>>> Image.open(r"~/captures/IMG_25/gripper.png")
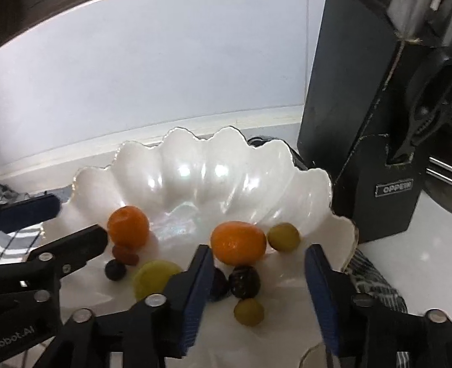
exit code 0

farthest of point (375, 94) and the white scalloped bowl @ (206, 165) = white scalloped bowl @ (206, 165)
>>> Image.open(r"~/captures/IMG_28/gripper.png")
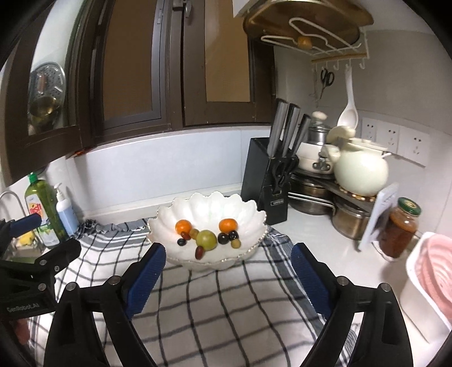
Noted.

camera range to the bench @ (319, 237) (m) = 0.419
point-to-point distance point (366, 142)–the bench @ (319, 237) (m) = 0.280
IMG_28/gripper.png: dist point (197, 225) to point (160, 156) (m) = 0.233
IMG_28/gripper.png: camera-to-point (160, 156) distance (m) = 0.484
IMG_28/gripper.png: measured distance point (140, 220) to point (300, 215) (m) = 0.513
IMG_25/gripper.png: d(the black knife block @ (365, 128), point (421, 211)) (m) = 0.177
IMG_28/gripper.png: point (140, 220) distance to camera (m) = 0.499
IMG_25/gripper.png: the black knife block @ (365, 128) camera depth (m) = 0.156
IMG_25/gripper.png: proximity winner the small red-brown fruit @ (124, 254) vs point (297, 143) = small red-brown fruit @ (124, 254)
